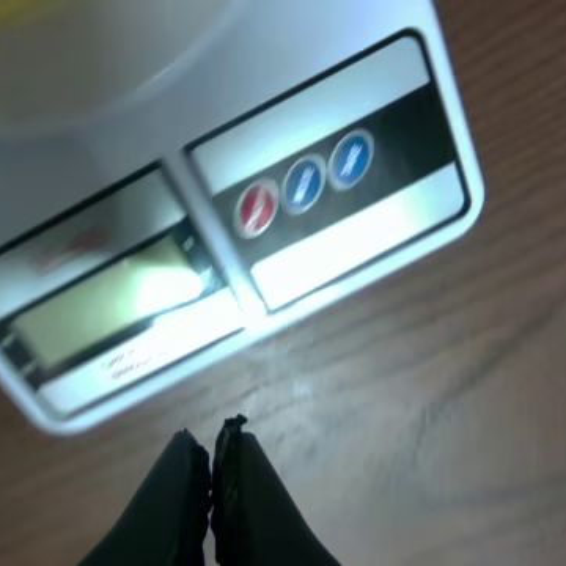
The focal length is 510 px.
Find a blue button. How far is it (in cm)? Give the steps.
Pixel: (349, 162)
Edge pixels: (336, 189), (365, 131)
Apparent size = sqrt((365 - 336)^2 + (189 - 131)^2) = 65 px
Real size ≈ 1.7 cm
Depth = focal length * real size / apparent size = 510 * 1.7 / 65 = 13.3 cm
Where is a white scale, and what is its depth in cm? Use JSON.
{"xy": [115, 241], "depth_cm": 13.8}
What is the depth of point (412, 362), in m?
0.177
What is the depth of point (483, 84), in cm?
15.3
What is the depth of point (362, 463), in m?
0.187
